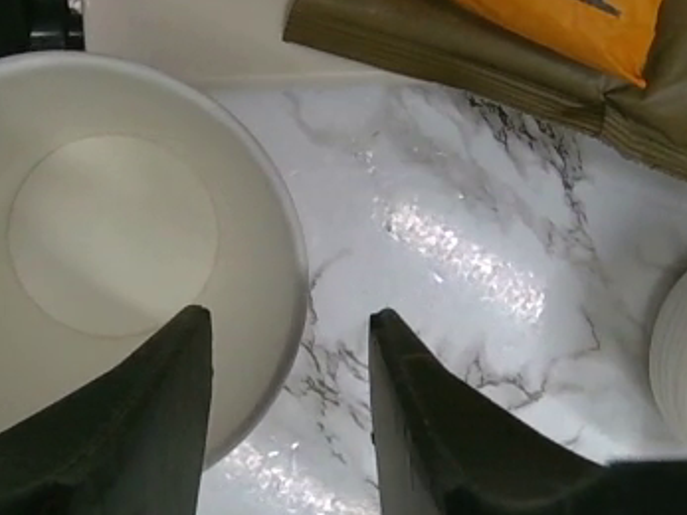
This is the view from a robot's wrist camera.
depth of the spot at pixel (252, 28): 219 millimeters
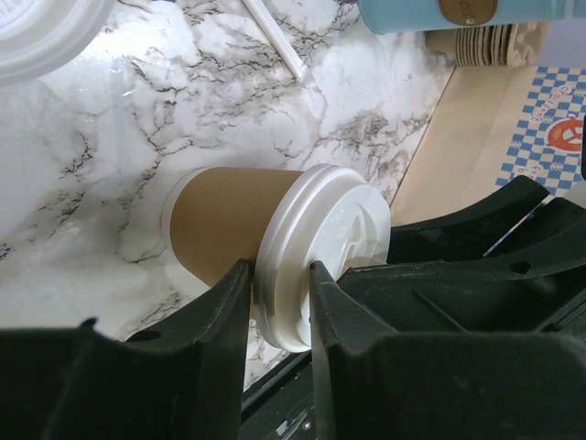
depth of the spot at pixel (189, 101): 194 millimeters
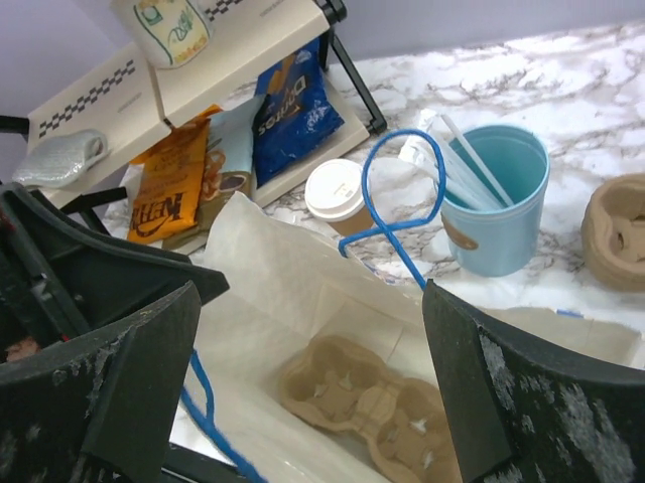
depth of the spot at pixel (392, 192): 592 millimeters
